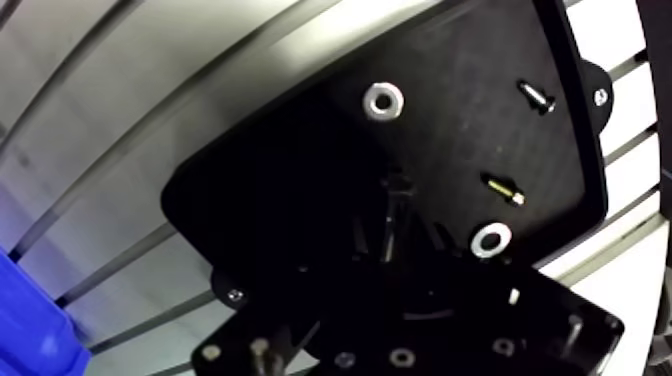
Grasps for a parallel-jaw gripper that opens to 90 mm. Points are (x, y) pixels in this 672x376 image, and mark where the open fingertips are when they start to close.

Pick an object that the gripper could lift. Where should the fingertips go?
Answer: [[489, 224], [524, 153]]

